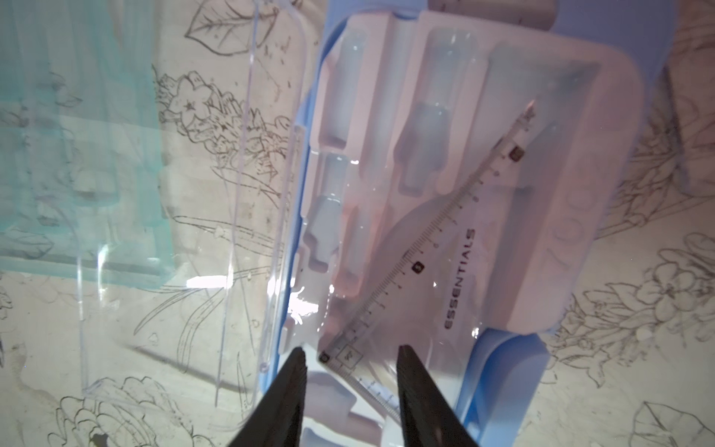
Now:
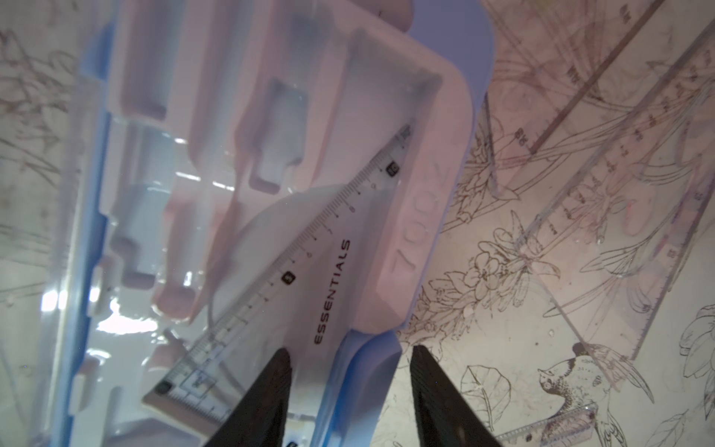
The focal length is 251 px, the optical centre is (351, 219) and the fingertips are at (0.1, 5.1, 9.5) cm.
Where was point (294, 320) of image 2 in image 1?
[425, 306]
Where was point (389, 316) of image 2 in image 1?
[535, 317]
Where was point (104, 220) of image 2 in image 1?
[300, 221]
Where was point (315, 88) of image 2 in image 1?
[457, 103]
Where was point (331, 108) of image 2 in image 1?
[472, 117]
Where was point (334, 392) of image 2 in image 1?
[472, 383]
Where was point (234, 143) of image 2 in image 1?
[392, 158]
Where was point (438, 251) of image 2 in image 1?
[596, 258]
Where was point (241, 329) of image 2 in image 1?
[380, 313]
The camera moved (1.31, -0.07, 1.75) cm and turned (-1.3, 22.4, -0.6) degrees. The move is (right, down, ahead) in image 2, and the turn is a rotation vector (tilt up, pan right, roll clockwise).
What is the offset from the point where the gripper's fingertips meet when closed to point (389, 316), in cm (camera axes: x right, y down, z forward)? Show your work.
Same point in image 1: (535, 317)
Lens distortion: small
With the camera's turn undone = (535, 317) rotated by (1.3, -22.4, 0.6) degrees = (411, 296)
Disparity in x = 411 − 389 = 22 px
Pixels from centre = 411 − 351 = 60 px
Depth = (focal length × move right − pixels from centre × move ahead) / disparity = (251 × 1.31 − 60 × 1.75) / 22 = (328.81 − 105) / 22 = 223.81 / 22 = 10.2 cm
Right of the camera ≈ 1.6 cm
Down from the camera ≈ 3.7 cm
Offset = (right, down, depth) − fingertips = (1.6, 3.7, 10.2) − (0.1, 5.1, 9.5) = (1.5, -1.4, 0.7) cm
Between the fingers? maybe
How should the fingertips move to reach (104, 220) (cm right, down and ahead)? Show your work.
Same point in image 1: (300, 221)
Lens distortion: small
With the camera's turn undone = (300, 221) rotated by (1.3, -22.4, 0.6) degrees = (182, 214)
Disparity in x = 182 − 104 = 78 px
Pixels from centre = 182 − 351 = -169 px
Depth = (focal length × move right − pixels from centre × move ahead) / disparity = (251 × 1.31 − (-169) × 1.75) / 78 = (328.81 − (-295.75)) / 78 = 624.56 / 78 = 8.0 cm
Right of the camera = (x − centre x) × depth / focal length = (104 − 351) × 8.0 / 251 = -7.9 cm
Down from the camera = (y − centre y) × depth / focal length = (220 − 219) × 8.0 / 251 = 0.0 cm
Offset = (right, down, depth) − fingertips = (-7.9, 0.0, 8.0) − (0.1, 5.1, 9.5) = (-8.0, -5.1, -1.5) cm
Between the fingers? no
